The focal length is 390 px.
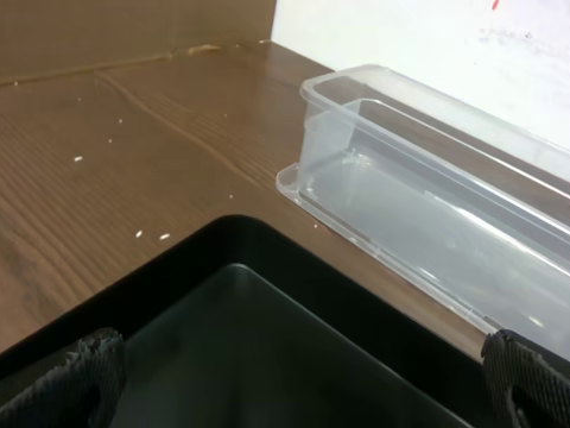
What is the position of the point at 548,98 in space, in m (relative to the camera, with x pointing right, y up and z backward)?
(0.332, 0.146, -0.465)

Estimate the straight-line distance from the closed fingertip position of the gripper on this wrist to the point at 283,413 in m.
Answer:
0.14

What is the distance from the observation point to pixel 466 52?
50.1 cm

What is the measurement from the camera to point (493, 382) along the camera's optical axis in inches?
3.62

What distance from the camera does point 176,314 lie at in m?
0.25

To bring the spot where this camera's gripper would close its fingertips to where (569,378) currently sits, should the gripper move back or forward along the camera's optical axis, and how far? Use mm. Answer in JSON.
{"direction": "back", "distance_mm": 30}

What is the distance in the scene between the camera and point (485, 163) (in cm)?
35.0

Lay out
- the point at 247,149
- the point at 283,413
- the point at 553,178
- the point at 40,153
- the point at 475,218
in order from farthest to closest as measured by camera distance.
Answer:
the point at 247,149 > the point at 40,153 > the point at 553,178 > the point at 475,218 > the point at 283,413

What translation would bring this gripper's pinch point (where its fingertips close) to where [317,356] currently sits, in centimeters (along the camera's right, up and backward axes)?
(1.7, -5.5, -14.5)

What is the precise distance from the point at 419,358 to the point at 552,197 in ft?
0.69

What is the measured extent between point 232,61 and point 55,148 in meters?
0.31

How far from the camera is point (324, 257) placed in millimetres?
307

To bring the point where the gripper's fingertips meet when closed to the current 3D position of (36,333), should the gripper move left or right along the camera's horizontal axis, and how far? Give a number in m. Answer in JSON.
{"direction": "left", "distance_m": 0.118}

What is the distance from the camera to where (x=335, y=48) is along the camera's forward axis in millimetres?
614

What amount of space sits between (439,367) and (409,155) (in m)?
0.14

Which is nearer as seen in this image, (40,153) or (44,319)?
(44,319)

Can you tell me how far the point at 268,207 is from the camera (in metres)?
0.34

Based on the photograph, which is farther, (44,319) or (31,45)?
(31,45)

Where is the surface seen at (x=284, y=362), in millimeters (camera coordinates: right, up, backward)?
(0, -89, -233)

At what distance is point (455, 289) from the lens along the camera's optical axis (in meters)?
0.29

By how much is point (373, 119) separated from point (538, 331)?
0.24 meters

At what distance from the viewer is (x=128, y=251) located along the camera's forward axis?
0.28 m

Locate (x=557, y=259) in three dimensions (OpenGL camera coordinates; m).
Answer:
(0.172, -0.029, -0.233)

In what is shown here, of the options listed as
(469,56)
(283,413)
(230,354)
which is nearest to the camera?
(283,413)

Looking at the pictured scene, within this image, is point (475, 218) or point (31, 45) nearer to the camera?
point (475, 218)

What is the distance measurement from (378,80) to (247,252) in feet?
0.72

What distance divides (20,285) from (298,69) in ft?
1.61
